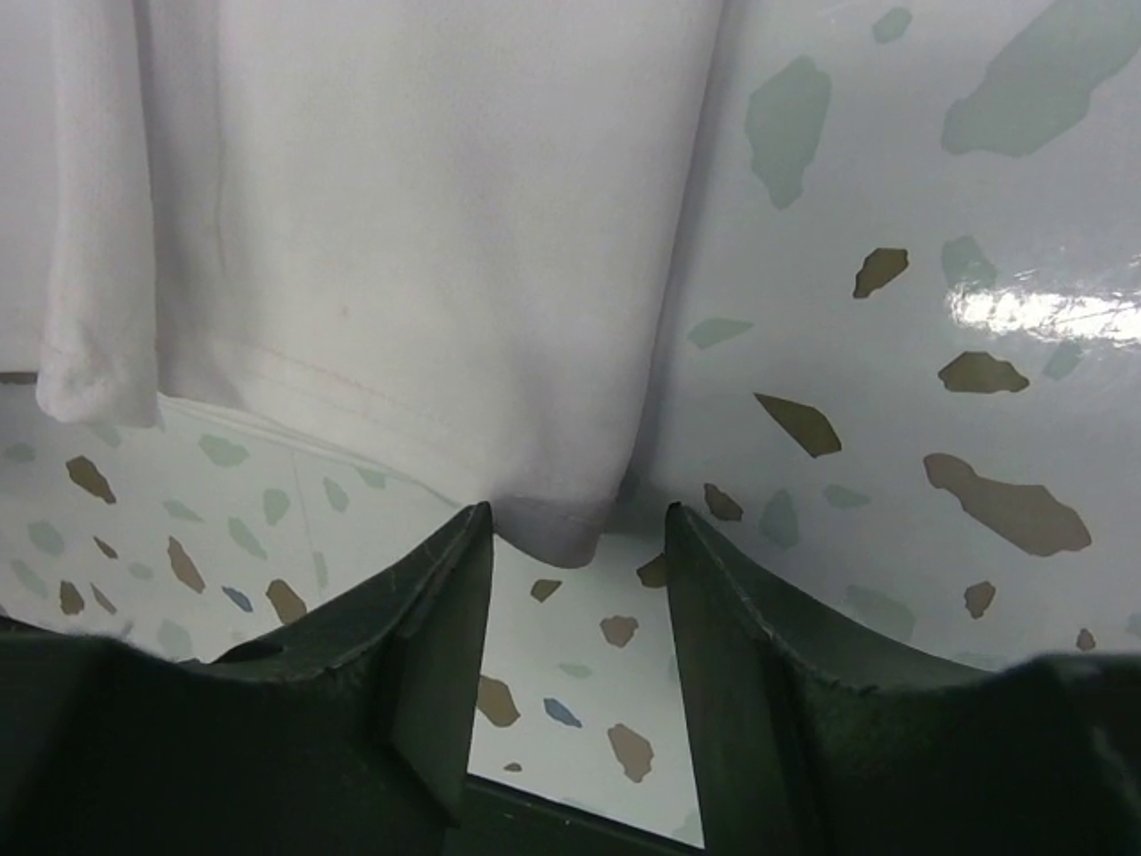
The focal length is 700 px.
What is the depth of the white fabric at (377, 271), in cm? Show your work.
True size ≈ 12.2 cm
Edge pixels: (54, 259), (664, 283)
Size in pixels = sqrt((664 - 54)^2 + (283 - 259)^2) = 610 px
Depth = focal length * true size / size in pixels = 700 * 12.2 / 610 = 14.0 cm
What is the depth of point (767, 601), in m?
0.093
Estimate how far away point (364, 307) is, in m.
0.150
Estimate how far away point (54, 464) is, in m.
0.226
